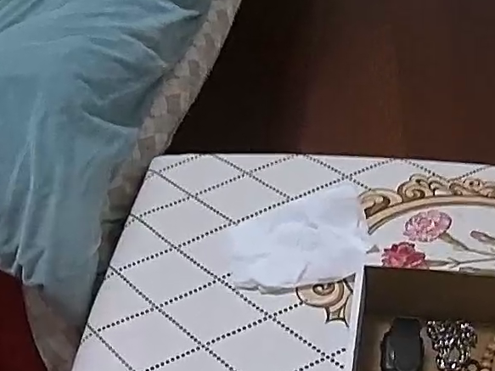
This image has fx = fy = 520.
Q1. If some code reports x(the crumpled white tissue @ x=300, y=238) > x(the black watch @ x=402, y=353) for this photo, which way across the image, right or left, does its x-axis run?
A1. left

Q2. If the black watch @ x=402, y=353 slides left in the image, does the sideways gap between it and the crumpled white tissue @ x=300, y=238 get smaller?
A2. yes

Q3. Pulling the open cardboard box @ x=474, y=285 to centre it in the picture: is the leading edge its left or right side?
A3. left

